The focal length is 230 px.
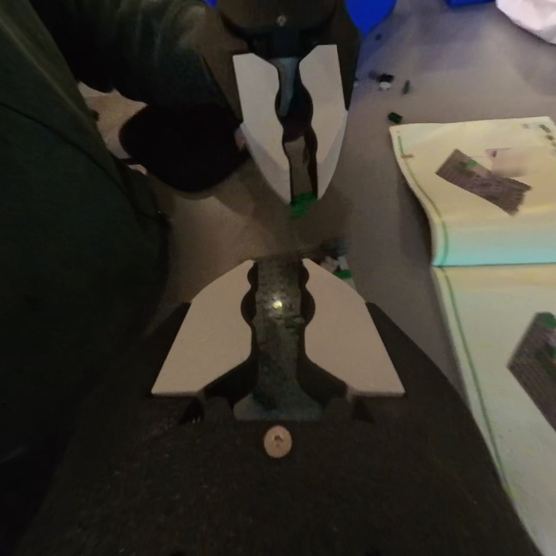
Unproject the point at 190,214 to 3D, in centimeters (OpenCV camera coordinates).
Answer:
(-9.6, -7.0, 25.7)

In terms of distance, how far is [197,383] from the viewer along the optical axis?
65 millimetres

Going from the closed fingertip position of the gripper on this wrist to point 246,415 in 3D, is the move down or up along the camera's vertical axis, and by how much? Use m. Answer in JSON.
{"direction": "down", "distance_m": 0.109}

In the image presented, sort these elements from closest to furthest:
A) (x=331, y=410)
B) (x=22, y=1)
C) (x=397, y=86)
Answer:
(x=331, y=410) < (x=22, y=1) < (x=397, y=86)

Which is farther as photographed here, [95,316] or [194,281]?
[194,281]

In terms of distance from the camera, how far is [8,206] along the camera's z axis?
13.0cm

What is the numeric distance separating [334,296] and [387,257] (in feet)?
0.464

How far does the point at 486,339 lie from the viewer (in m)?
0.174

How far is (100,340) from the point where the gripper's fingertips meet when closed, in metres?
0.149

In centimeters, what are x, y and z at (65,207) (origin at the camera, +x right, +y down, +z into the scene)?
(-14.0, -4.6, 15.3)

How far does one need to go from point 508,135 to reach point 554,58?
7.07 inches

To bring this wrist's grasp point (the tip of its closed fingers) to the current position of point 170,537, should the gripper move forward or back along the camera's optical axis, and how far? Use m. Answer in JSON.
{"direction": "back", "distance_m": 0.106}

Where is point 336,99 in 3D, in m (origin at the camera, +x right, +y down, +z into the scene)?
(0.037, -0.112, 0.147)

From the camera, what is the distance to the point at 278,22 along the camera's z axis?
14.0cm

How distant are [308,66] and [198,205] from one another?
0.166m

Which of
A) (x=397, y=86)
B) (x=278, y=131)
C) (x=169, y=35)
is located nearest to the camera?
(x=278, y=131)

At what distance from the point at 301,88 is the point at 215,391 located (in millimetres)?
178

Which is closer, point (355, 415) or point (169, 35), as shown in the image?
point (355, 415)

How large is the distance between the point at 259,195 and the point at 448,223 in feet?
0.593

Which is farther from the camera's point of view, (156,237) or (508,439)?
(156,237)

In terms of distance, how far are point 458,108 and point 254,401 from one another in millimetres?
400

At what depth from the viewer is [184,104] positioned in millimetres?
281

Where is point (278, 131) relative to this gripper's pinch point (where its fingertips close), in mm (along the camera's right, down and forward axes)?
(0, -83, 1)

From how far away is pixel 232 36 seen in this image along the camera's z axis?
0.471 feet

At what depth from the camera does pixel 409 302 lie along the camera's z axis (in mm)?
194

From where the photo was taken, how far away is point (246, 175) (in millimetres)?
273

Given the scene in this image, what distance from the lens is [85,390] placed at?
180 millimetres
